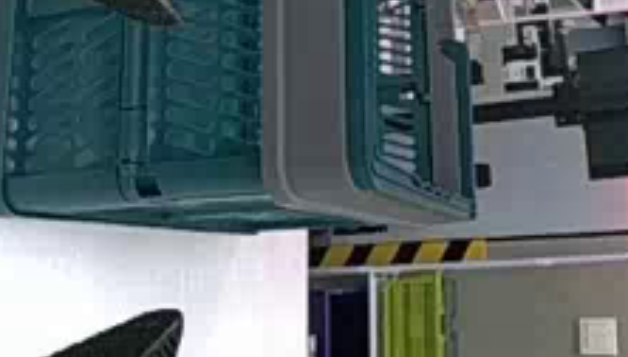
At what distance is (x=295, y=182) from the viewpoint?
1.010ft

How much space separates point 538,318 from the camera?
2146mm

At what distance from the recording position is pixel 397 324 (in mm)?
2040

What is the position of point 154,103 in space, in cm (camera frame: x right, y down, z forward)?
(-8.6, -4.2, 35.9)

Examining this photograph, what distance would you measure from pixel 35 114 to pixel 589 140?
4.580 ft

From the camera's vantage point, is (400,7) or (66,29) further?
(400,7)

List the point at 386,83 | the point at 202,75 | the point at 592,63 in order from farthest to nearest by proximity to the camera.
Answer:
1. the point at 592,63
2. the point at 386,83
3. the point at 202,75

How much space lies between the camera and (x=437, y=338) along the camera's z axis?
1.967 meters

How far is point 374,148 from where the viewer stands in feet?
1.008

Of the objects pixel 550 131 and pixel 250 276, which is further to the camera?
pixel 550 131

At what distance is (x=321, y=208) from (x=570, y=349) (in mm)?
2044

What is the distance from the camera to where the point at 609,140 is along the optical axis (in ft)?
4.836

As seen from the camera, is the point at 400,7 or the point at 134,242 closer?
the point at 134,242

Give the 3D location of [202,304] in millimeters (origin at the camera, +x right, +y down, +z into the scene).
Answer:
(-97, 113, 581)

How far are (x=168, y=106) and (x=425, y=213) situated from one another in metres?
0.185

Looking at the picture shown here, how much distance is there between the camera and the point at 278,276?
0.708m

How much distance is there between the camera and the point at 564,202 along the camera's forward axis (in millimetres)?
2204

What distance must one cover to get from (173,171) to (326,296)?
5.393 feet

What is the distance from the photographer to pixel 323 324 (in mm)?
1931

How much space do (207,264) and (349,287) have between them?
1741mm

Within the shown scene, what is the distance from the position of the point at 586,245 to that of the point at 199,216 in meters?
1.944

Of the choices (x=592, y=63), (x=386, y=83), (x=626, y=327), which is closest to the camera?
(x=386, y=83)

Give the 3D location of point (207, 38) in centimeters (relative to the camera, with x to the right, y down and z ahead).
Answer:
(-5.8, -7.9, 35.9)
